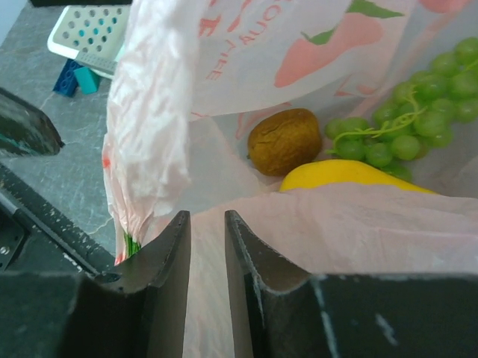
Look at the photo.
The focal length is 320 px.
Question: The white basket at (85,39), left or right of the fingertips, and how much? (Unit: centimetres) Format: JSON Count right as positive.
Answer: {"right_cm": -16.1}

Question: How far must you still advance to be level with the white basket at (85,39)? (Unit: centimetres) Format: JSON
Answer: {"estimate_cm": 32.2}

